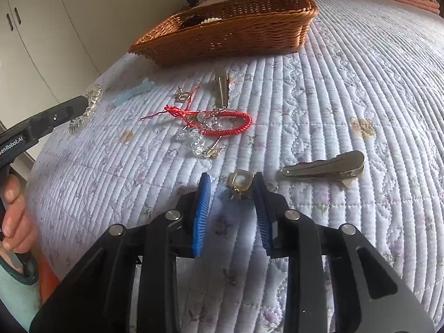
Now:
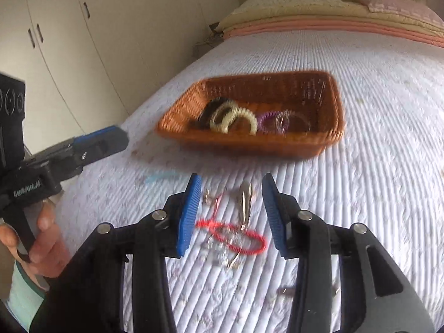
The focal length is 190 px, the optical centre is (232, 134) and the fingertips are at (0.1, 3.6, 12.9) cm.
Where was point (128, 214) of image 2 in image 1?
[96, 136]
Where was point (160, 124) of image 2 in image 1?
[134, 43]
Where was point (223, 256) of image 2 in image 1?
[198, 144]
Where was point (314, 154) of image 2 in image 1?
[293, 47]
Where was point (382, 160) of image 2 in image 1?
[367, 54]
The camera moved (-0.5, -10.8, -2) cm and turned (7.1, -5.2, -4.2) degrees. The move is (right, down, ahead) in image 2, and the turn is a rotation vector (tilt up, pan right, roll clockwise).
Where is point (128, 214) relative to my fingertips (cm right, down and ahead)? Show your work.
Match in image 1: (96, 136)
Lens distortion: too large to triangulate
Depth ≈ 24.9 cm
Right of the camera ≈ -16.4 cm
Down from the camera ≈ 12.6 cm
From the fingertips = (right, down, depth) - fingertips = (-16.4, 12.6, 24.9) - (0.1, 3.6, 12.9) = (-16.5, 9.0, 12.0) cm
Is that point where the fingertips would close? no
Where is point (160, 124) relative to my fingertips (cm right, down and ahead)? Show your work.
Match in image 1: (134, 43)
Lens distortion: too large to triangulate
Depth ≈ 30.6 cm
Right of the camera ≈ -12.1 cm
Down from the camera ≈ -1.6 cm
From the fingertips = (right, down, depth) - fingertips = (-12.1, -1.6, 30.6) - (0.1, 3.6, 12.9) = (-12.2, -5.2, 17.7) cm
Is that point where the fingertips would close? no
